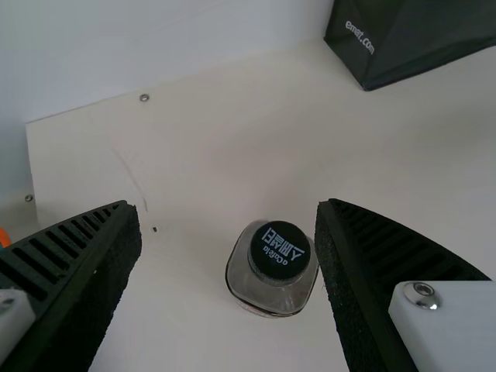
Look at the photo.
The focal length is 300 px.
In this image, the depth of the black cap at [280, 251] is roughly 187 mm.
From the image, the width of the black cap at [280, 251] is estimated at 36 mm.
